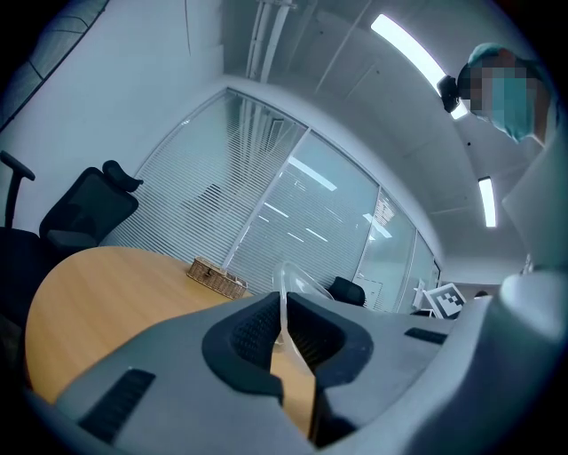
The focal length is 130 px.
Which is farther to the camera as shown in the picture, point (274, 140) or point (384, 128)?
point (384, 128)

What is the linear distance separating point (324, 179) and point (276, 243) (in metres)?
0.74

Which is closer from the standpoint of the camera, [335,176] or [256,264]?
[256,264]

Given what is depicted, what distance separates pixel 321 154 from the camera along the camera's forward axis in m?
1.22

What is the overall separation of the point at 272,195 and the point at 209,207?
0.49 m

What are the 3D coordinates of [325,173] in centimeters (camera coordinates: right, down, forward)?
(40.0, -51.4, 120.0)

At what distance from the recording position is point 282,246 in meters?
1.01

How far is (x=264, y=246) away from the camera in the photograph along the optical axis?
978mm

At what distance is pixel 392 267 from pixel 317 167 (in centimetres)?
149.8

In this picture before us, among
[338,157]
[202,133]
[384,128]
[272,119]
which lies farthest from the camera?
[384,128]

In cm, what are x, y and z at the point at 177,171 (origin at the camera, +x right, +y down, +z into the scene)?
(-83.4, -43.6, 84.6)

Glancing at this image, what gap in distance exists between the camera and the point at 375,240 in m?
1.30

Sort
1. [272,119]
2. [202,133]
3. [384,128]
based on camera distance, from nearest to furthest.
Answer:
[202,133] → [272,119] → [384,128]

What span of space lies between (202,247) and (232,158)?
2.387ft

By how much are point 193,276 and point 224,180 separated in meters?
0.71

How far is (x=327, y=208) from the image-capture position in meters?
1.16

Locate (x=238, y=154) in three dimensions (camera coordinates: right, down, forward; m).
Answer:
(-0.373, -0.607, 0.998)

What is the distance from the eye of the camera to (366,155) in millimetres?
1418

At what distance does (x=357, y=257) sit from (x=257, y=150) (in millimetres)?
1347

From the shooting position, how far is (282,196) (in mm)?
1057

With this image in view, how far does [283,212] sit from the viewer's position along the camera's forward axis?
1.05 m

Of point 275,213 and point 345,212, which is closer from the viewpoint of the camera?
point 275,213

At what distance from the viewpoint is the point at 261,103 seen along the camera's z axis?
1101 mm
